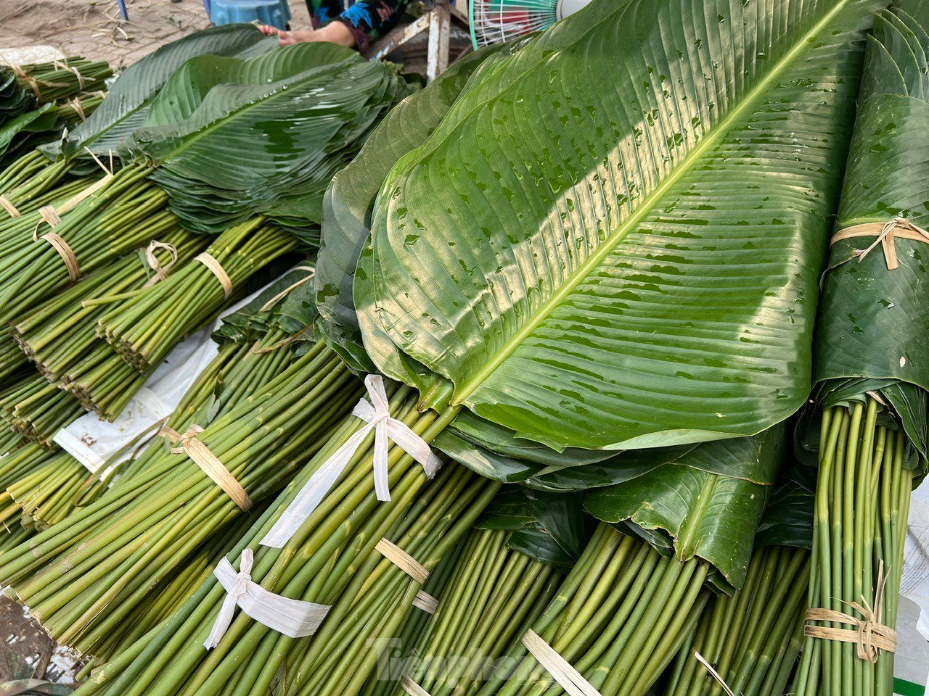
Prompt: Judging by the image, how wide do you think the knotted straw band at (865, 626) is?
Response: ~80 mm

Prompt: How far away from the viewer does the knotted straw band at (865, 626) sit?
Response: ~685 mm

